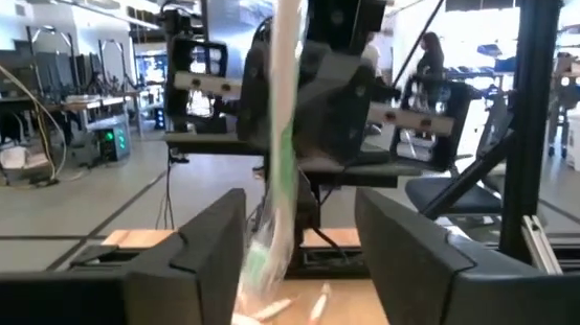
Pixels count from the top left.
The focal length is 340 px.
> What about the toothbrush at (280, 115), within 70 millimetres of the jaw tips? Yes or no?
yes
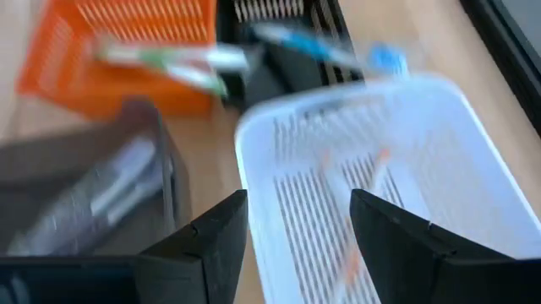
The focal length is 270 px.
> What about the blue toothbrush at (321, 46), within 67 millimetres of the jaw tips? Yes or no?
no
